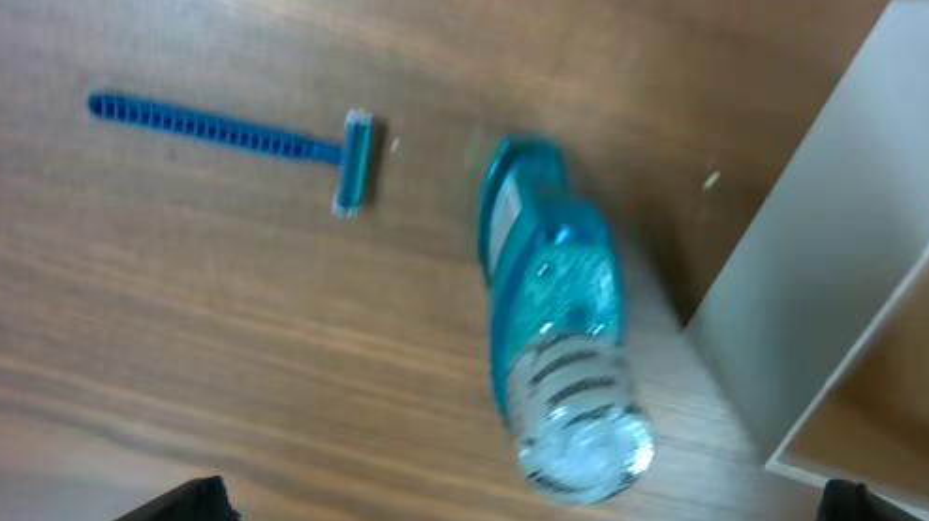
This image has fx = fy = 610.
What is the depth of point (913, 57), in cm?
24.0
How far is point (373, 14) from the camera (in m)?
0.251
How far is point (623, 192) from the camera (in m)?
0.294
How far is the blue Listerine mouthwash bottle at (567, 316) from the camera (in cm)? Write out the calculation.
Physical size ≈ 3.8 cm
Edges: (490, 330), (624, 306)
Size in pixels = √((624 − 490)² + (330 − 306)²) = 136 px
Distance = focal length × physical size / size in pixels = 610 × 3.8 / 136 = 17.0 cm
